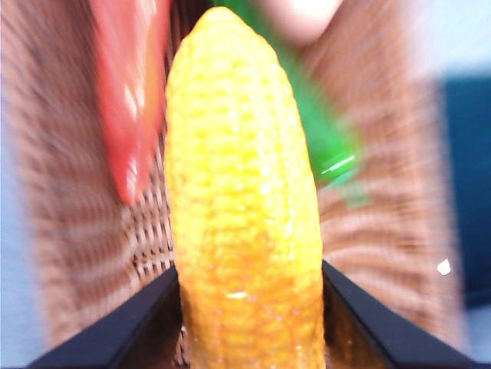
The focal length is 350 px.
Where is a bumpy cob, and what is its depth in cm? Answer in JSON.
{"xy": [242, 208], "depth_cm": 8.3}
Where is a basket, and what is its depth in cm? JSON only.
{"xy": [383, 231], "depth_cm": 20.7}
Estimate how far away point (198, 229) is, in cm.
8.7
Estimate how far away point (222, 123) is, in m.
0.09
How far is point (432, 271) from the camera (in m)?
0.19
